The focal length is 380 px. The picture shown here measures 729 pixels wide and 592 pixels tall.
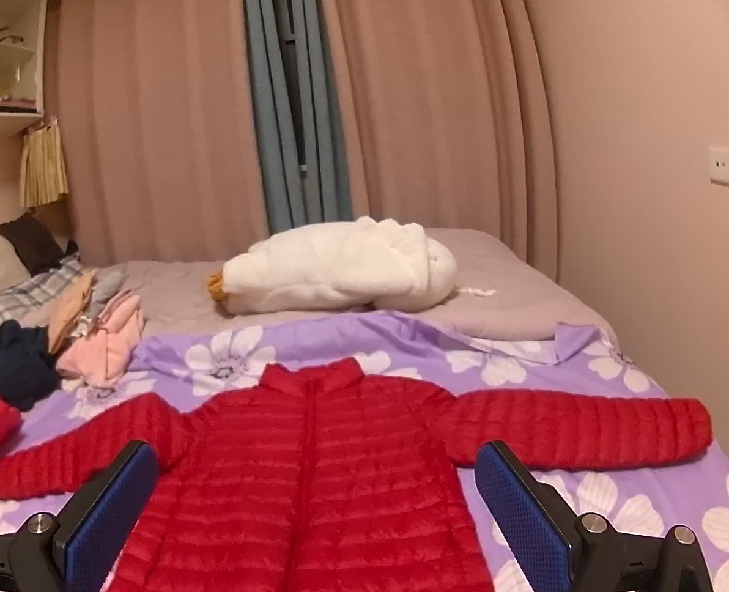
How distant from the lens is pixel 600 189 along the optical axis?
125.3cm

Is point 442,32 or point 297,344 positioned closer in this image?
point 297,344

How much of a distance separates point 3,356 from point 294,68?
58.92 inches

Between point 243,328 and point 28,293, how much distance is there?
0.987 meters

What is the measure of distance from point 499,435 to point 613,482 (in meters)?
0.188

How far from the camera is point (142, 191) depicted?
1.487 meters

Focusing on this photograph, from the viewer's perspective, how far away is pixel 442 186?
1542mm

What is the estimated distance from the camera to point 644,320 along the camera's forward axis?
1.066 m

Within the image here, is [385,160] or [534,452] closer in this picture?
[534,452]

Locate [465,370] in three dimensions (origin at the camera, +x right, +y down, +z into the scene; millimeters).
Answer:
(200, 143, 715)

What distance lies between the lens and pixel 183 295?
45.80 inches

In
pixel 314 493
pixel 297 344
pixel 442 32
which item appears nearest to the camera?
pixel 314 493

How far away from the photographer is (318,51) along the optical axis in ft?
4.345

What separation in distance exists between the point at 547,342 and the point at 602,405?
0.959 feet

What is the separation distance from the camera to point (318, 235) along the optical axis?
91.9cm

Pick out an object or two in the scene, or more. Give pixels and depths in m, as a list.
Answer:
- spread red jacket [309,515]: 0.381 m

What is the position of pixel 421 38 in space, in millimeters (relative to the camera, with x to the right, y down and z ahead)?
(273, -1108, 1335)

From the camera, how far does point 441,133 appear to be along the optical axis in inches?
57.88
